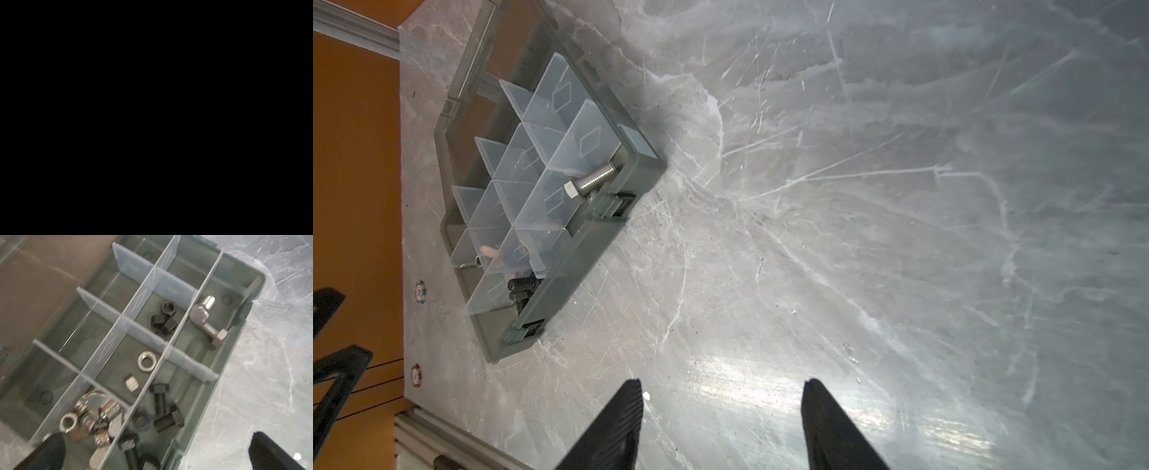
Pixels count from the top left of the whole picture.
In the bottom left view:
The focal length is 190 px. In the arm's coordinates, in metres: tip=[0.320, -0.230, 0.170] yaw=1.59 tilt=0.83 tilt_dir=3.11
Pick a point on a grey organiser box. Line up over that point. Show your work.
Grey organiser box: at (201, 403)
Going straight down, the gripper lands at: (150, 426)
Error right in the image: about 0.057 m
Error up in the image: about 0.023 m
Image right, in the arm's axes = (cos(yaw), sin(yaw)) = (cos(1.59), sin(1.59)) = (-0.019, 1.000)
Image up, in the arm's axes = (-sin(yaw), cos(yaw)) = (-1.000, -0.019)
Move = error right * image right + error up * image up = 0.057 * (-0.019, 1.000) + 0.023 * (-1.000, -0.019) = (-0.024, 0.057) m
New position = tip + move = (0.320, -0.230) + (-0.024, 0.057) = (0.296, -0.173) m
Distance to move = sqrt((-0.024)^2 + 0.057^2) = 0.062 m
Lined up before the move (within 0.02 m)? 0.062 >= 0.02, so no
